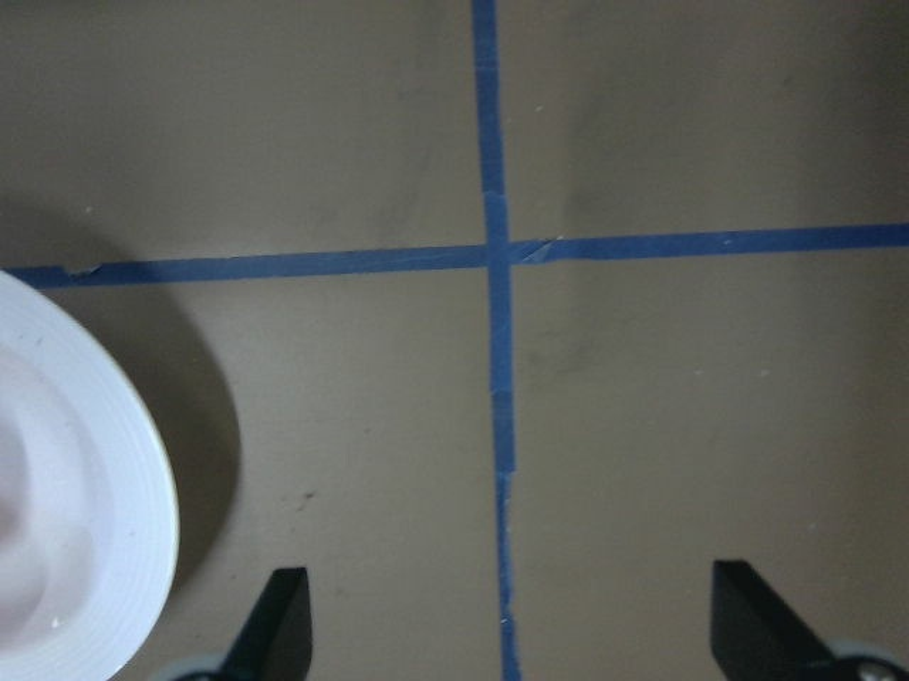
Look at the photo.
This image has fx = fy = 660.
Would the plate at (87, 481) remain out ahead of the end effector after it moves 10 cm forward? Yes
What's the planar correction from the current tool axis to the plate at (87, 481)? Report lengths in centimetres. 18.1 left / 2.2 down
